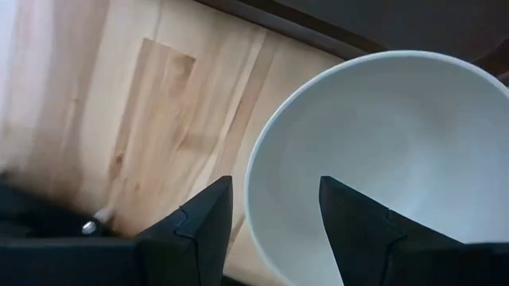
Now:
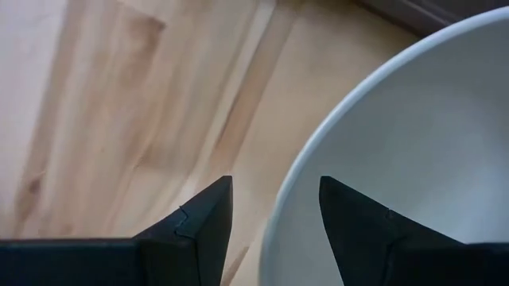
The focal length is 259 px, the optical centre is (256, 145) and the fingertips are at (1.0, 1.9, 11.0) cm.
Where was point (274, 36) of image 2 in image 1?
[262, 63]
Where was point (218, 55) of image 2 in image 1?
[228, 75]
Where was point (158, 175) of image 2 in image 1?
[192, 152]
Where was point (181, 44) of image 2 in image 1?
[205, 70]
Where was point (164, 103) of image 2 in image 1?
[195, 106]
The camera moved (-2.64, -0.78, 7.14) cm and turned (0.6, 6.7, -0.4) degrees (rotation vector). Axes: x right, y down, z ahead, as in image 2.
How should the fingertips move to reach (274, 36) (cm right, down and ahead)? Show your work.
In image 1: (262, 63)
Lens distortion: small
Without the rotation = (262, 63) rotated by (-0.6, -6.7, 0.4) degrees = (232, 66)
Parallax in x = 232 - 274 = -42 px
Pixels from centre = 232 - 256 = -24 px
Depth = (focal length · move right - pixels from centre · move ahead) / parallax = (259 · (-2.64) - (-24) · 7.14) / (-42) = (-683.76 - (-171.36)) / (-42) = -512.4 / (-42) = 12.2 cm
Right of the camera = (x - centre x) · depth / focal length = (274 - 256) · 12.2 / 259 = 0.8 cm
Down from the camera = (y - centre y) · depth / focal length = (36 - 145) · 12.2 / 259 = -5.1 cm
Offset = (right, down, depth) - fingertips = (0.8, -5.1, 12.2) - (1.0, 1.9, 11.0) = (-0.2, -7.0, 1.2) cm
Between the fingers? no
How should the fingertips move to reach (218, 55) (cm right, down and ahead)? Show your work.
In image 1: (228, 75)
Lens distortion: small
Without the rotation = (228, 75) rotated by (-0.6, -6.7, 0.4) degrees = (197, 76)
Parallax in x = 197 - 218 = -21 px
Pixels from centre = 197 - 256 = -59 px
Depth = (focal length · move right - pixels from centre · move ahead) / parallax = (259 · (-2.64) - (-59) · 7.14) / (-21) = (-683.76 - (-421.26)) / (-21) = -262.5 / (-21) = 12.5 cm
Right of the camera = (x - centre x) · depth / focal length = (218 - 256) · 12.5 / 259 = -1.8 cm
Down from the camera = (y - centre y) · depth / focal length = (55 - 145) · 12.5 / 259 = -4.3 cm
Offset = (right, down, depth) - fingertips = (-1.8, -4.3, 12.5) - (1.0, 1.9, 11.0) = (-2.8, -6.2, 1.5) cm
Between the fingers? no
